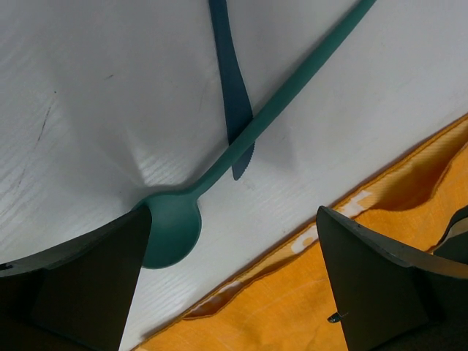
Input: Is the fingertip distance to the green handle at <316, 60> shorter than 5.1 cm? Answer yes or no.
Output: No.
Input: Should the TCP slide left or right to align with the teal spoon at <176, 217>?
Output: I'd say left.
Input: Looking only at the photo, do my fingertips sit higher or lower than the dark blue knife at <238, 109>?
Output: The fingertips are lower in the photo.
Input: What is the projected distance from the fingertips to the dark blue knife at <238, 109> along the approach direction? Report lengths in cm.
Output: Approximately 3.0 cm.
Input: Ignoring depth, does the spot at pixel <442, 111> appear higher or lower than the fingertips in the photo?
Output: In the photo, the spot at pixel <442, 111> appears higher than the fingertips.
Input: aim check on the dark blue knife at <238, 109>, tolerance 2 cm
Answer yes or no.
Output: No.
